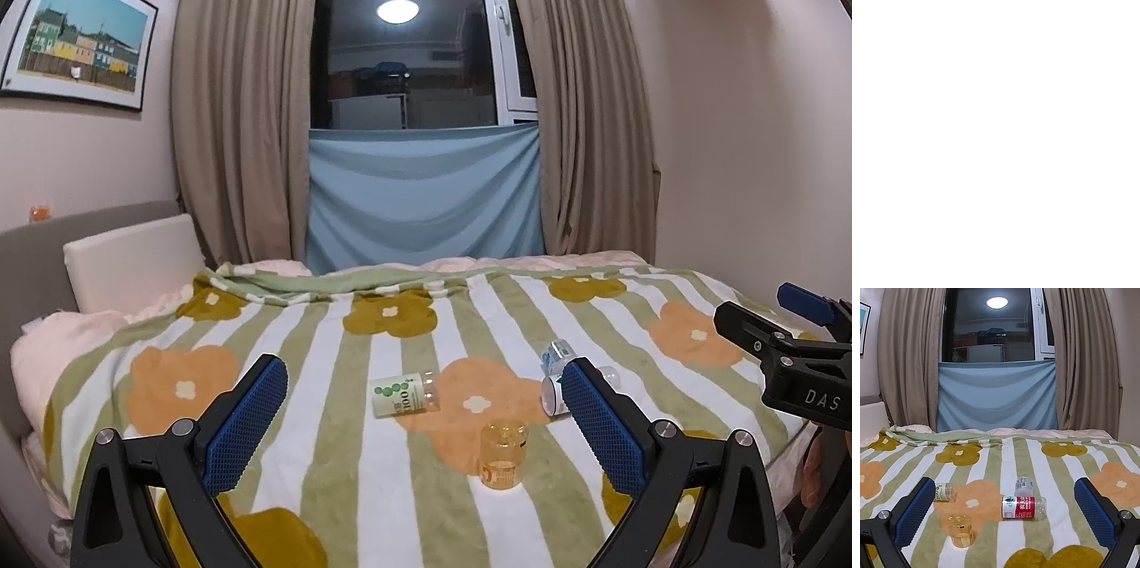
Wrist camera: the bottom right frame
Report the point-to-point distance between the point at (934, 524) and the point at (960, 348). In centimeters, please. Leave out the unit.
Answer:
143.9
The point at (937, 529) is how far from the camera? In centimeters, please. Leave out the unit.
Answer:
36.6
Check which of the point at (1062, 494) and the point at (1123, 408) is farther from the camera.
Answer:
point at (1123, 408)
